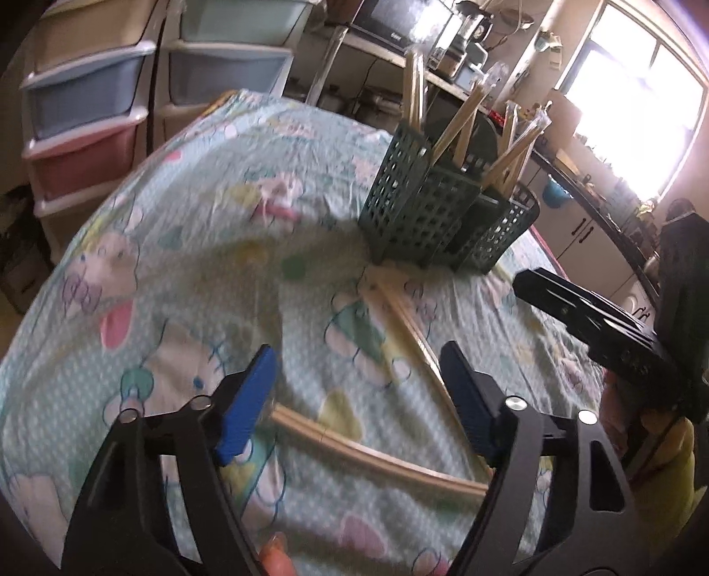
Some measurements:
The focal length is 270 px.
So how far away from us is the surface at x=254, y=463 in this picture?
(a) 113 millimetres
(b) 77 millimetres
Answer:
(a)
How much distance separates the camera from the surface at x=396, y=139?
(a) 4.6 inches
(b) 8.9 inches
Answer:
(b)
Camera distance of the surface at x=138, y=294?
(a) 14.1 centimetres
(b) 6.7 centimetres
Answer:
(a)
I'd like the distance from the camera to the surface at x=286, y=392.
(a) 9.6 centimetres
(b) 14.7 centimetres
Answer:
(b)
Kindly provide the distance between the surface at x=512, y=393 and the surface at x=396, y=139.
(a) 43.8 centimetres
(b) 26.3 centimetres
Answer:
(b)
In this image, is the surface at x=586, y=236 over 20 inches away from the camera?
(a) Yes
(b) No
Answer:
(a)
